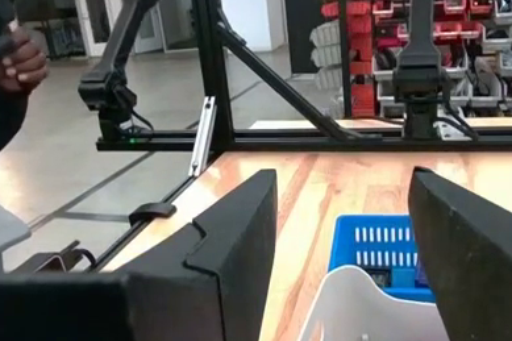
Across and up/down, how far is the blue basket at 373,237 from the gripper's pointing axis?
right 6.0cm / down 20.3cm
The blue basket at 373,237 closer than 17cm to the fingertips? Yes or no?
no
